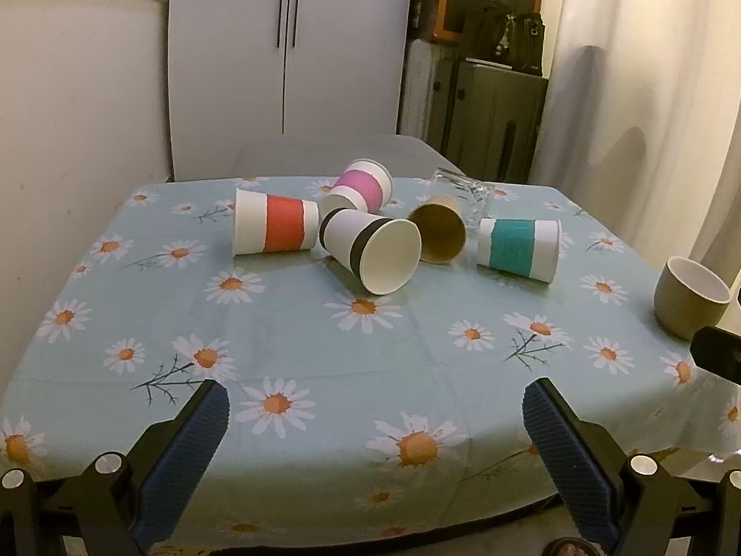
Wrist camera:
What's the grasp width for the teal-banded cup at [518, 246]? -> Something like 5.9 cm.
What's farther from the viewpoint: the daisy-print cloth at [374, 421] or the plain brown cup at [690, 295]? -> That's the plain brown cup.
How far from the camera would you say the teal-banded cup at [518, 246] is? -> It's roughly 39.8 cm from the lens.
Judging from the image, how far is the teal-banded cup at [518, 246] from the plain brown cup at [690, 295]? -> Close to 20.7 cm.
